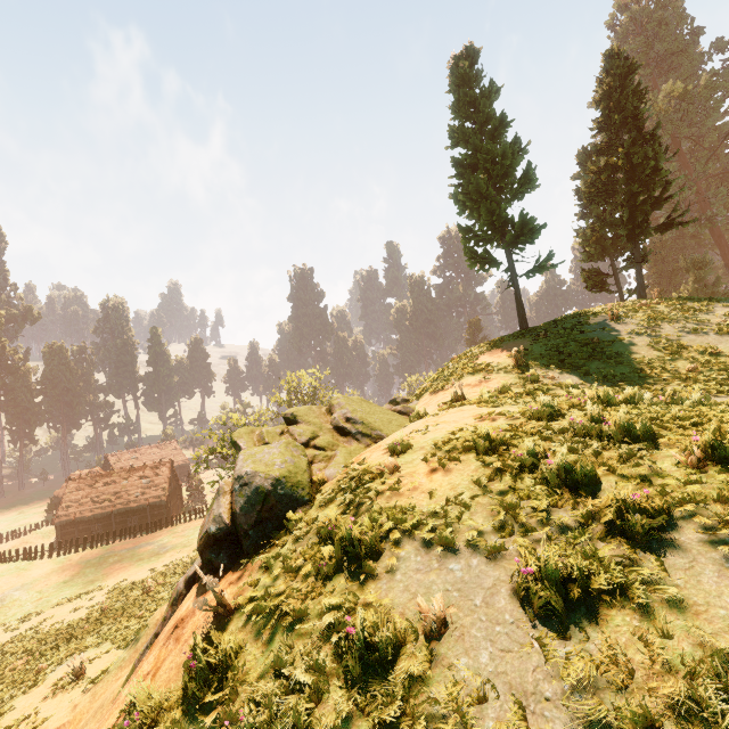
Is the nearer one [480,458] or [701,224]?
[480,458]

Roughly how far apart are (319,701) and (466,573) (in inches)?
76.2

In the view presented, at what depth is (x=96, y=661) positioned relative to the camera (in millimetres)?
14438

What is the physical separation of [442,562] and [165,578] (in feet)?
92.8

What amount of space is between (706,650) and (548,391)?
33.5 feet

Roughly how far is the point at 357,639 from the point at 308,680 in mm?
608

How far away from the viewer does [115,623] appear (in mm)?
17938

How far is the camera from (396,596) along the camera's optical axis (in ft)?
13.8

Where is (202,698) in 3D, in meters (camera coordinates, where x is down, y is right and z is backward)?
(3.92, -1.90, -4.28)

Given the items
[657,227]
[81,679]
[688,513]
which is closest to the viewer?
[688,513]

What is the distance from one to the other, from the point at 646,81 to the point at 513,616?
82451mm

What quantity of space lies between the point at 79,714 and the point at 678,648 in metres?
14.2

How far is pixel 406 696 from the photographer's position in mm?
3260

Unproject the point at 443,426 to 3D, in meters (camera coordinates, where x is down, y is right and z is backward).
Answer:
(1.40, 1.78, -8.20)

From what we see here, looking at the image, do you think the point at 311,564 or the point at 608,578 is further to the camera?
the point at 311,564

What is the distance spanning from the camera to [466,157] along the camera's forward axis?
19344mm

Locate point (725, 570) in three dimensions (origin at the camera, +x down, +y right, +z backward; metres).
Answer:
(1.89, 3.31, -3.34)

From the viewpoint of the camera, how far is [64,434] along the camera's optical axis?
7969 cm

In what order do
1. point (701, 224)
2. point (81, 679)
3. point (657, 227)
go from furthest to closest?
1. point (701, 224)
2. point (657, 227)
3. point (81, 679)

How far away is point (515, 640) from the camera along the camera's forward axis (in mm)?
3338

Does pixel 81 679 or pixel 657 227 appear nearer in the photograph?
pixel 81 679

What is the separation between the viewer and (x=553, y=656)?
10.3ft

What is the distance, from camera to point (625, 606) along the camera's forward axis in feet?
10.8
